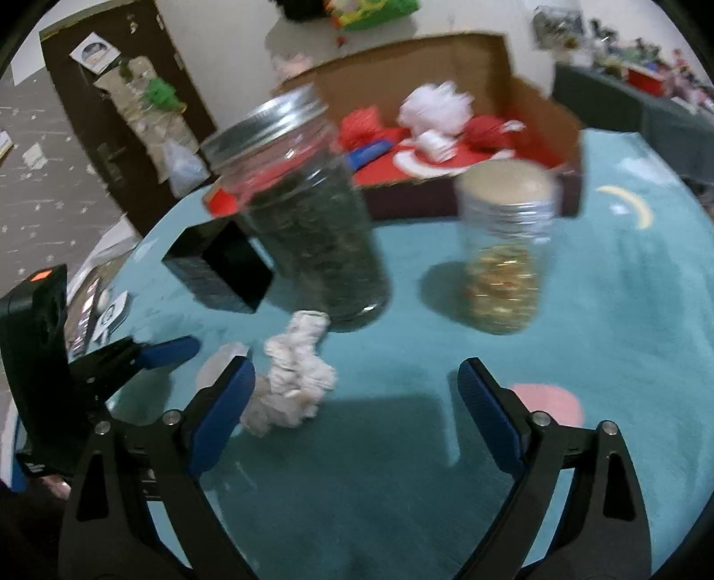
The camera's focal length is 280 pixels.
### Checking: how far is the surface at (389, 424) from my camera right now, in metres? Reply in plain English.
In camera coordinates, the surface at (389, 424) has a depth of 0.119 m.

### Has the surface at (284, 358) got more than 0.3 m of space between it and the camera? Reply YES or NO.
NO

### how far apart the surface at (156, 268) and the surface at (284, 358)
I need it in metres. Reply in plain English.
The surface at (284, 358) lies at a distance from the surface at (156, 268) of about 0.353 m.

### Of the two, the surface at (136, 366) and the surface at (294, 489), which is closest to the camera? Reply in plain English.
Between the surface at (136, 366) and the surface at (294, 489), the one that comes first in depth is the surface at (294, 489).

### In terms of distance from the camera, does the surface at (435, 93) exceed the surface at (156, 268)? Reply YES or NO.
NO

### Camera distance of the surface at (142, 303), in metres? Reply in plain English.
The surface at (142, 303) sits 0.297 m from the camera.

